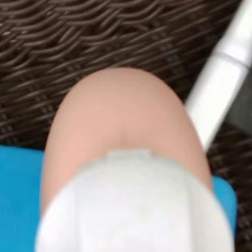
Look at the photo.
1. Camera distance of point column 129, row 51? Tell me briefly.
Maybe 203 millimeters.
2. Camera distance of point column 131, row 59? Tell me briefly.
Maybe 203 millimeters.
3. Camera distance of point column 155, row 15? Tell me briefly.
Maybe 198 millimeters.
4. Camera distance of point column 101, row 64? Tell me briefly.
Maybe 203 millimeters.
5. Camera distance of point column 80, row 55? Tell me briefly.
Maybe 202 millimeters.
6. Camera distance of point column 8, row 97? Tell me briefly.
Maybe 202 millimeters.
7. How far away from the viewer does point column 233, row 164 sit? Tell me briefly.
The depth is 202 millimeters.
